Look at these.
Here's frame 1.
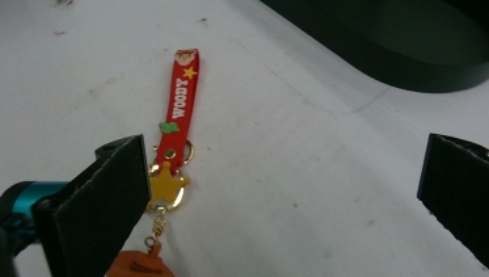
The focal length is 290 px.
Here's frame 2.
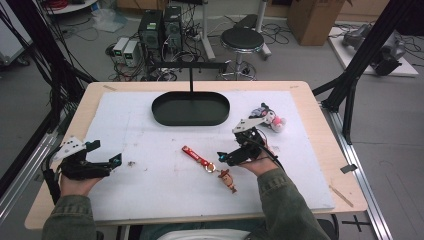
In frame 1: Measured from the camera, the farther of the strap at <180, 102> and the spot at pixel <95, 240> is the strap at <180, 102>.
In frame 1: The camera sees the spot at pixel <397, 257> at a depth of 15.4cm.
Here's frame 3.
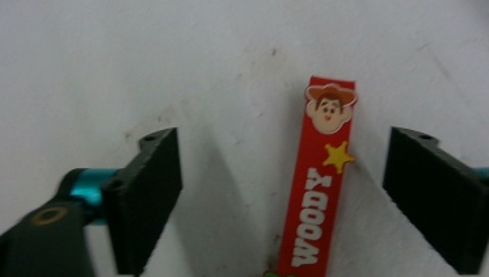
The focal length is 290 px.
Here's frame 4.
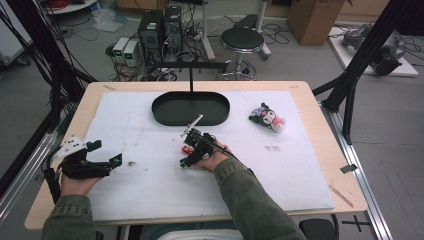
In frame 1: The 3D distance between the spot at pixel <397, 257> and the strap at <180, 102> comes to 16.8cm.
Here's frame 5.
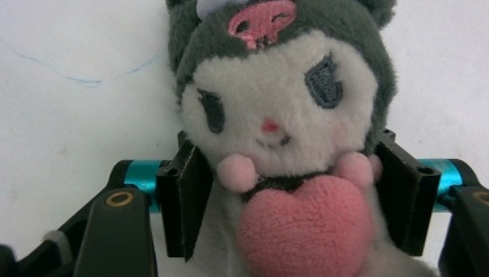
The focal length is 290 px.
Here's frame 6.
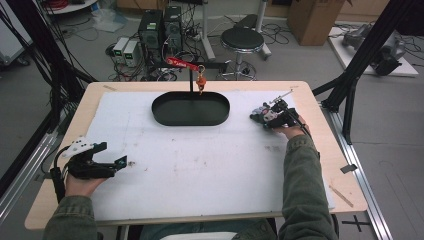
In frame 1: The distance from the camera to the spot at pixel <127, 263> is 13.9cm.
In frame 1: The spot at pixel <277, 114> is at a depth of 20.7cm.
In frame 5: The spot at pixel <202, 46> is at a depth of 8.0cm.
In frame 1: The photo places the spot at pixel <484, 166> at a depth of 6.7cm.
